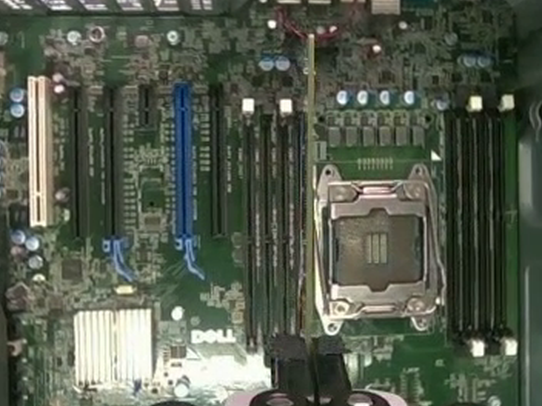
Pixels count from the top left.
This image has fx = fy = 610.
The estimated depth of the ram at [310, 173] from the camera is 362 millimeters.
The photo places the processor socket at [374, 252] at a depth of 372 millimeters.
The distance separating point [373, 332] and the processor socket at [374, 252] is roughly 50 millimeters.
